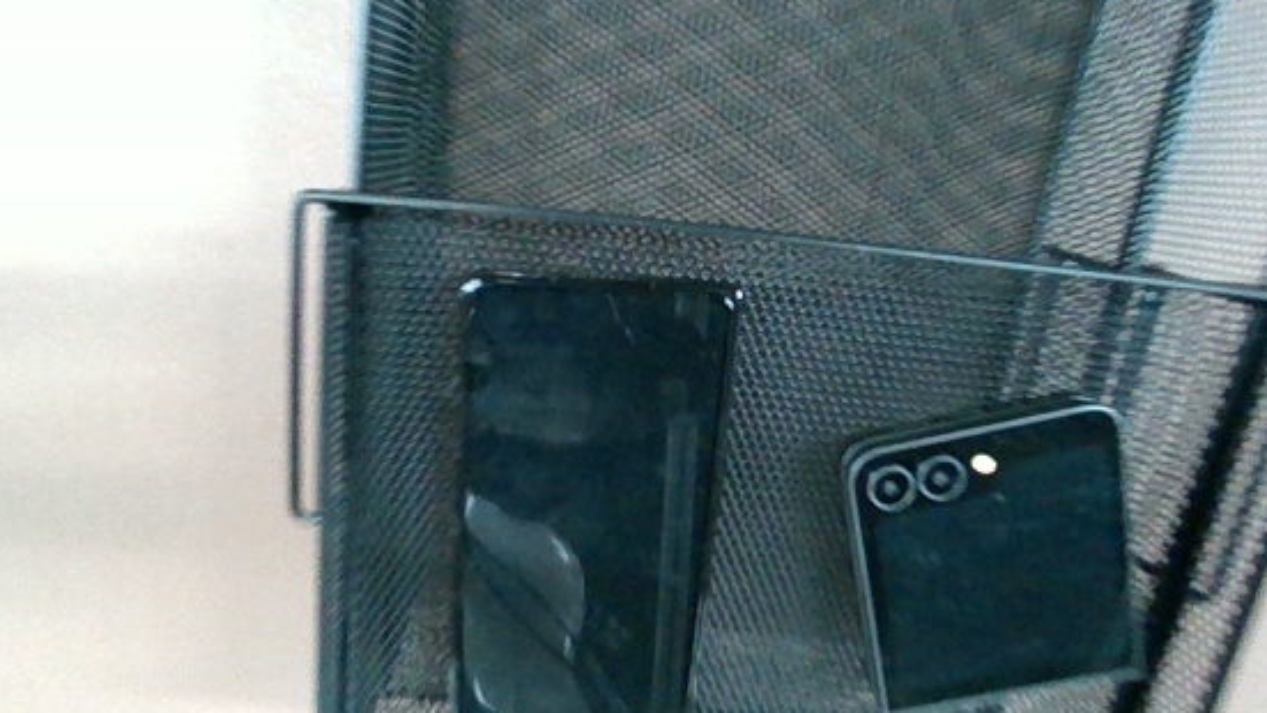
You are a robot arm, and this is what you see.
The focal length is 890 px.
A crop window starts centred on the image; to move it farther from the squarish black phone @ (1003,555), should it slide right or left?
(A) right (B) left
B
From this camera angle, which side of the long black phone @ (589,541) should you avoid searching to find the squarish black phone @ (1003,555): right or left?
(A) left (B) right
A
